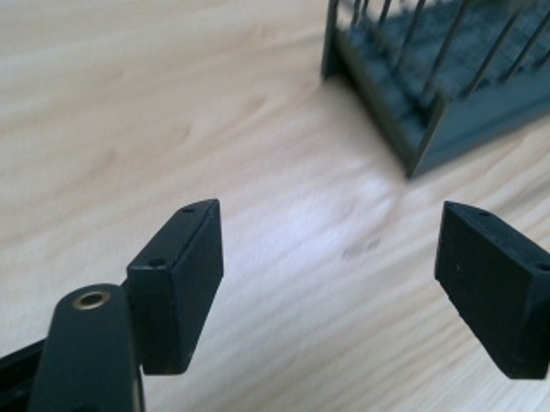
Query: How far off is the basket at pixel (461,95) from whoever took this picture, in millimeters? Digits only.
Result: 209
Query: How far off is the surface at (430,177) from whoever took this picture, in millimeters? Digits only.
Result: 205
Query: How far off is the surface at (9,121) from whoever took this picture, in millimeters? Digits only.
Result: 216
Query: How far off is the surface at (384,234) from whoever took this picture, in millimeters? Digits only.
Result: 185
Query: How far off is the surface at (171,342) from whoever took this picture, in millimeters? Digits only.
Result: 73
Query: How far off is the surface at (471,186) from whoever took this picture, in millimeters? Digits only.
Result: 203
